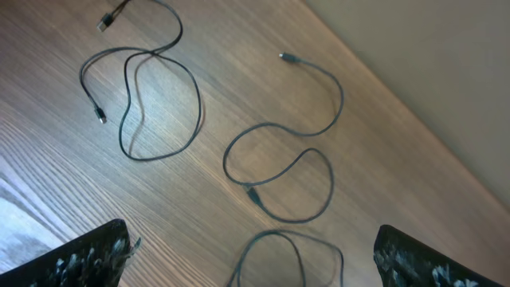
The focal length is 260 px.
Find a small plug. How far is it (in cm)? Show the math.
Position in the image: (107, 20)
Edges: (98, 28), (112, 14)
Size in the image = √((112 - 98)² + (28 - 14)²) = 20 px
Physical size ≈ 3.4 cm
Depth = focal length · physical size / size in the image = 260 · 3.4 / 20 = 44.2 cm
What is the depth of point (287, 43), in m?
0.50
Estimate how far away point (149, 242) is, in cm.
40.9
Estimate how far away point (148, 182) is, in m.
0.42
